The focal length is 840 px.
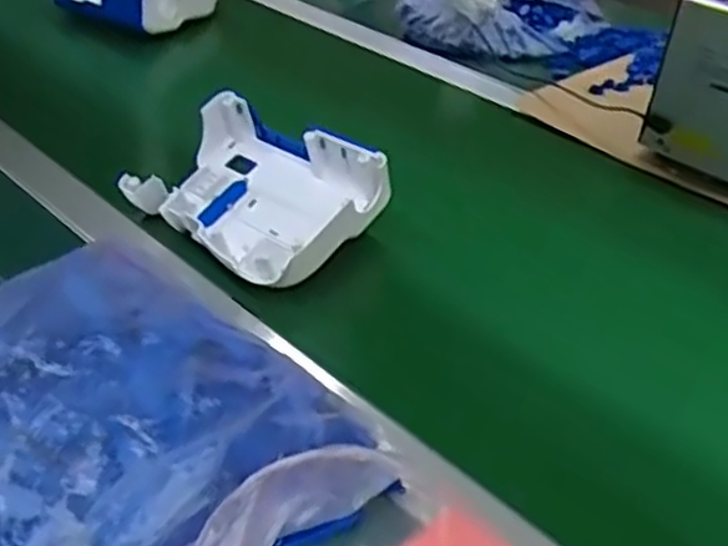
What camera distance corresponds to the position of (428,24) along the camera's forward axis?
0.982 meters

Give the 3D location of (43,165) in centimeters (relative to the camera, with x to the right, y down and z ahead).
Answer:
(-32.7, -11.0, 84.3)

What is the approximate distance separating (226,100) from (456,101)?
0.475 m

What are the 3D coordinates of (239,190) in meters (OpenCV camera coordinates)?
(-0.102, -0.068, 0.687)

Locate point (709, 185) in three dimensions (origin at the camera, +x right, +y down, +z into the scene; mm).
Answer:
(309, -79, 770)

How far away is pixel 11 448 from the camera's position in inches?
16.56

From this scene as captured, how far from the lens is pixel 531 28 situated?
98.7 cm

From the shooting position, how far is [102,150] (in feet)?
4.497

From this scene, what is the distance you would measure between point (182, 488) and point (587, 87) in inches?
25.94

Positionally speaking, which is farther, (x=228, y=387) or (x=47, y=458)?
(x=228, y=387)

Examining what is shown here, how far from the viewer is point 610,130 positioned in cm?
81.6

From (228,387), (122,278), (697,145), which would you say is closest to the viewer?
(228,387)

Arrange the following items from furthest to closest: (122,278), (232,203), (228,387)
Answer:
(232,203)
(122,278)
(228,387)

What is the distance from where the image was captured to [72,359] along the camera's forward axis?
46.8 centimetres

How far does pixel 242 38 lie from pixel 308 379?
0.685 metres

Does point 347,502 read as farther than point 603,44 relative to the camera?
No

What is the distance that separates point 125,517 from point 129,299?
0.520 ft

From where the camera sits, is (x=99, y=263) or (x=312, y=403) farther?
(x=99, y=263)

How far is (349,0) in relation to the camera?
1.173 metres

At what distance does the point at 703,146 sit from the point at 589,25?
1.024ft

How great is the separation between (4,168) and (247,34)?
386 mm

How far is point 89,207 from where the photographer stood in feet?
2.901

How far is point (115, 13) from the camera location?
948 millimetres
